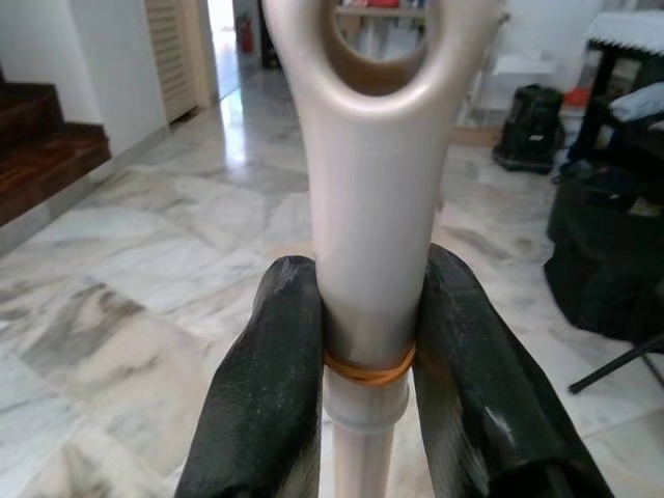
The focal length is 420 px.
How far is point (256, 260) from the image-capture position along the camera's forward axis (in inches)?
55.82

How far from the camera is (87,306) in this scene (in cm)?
120.8

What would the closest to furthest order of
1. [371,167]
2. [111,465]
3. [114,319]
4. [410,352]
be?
[371,167] → [410,352] → [111,465] → [114,319]

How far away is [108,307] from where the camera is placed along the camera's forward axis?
3.962ft

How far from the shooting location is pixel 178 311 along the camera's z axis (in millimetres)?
1200

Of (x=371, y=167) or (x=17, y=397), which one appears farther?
(x=17, y=397)

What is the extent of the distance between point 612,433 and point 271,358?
1074 mm

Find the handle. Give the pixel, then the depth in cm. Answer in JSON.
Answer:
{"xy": [368, 208], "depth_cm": 6.4}

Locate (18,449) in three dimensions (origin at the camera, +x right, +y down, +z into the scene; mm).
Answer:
(-648, 409, 863)

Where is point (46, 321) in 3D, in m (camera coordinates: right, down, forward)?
(-0.796, 0.197, 1.156)

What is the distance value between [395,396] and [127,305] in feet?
4.226

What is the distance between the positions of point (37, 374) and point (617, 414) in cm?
133.1

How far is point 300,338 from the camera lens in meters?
0.065

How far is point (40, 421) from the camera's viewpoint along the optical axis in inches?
35.88

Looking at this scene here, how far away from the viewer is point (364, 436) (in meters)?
0.105

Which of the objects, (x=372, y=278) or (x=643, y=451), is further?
(x=643, y=451)

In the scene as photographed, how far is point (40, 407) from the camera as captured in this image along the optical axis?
0.939 meters
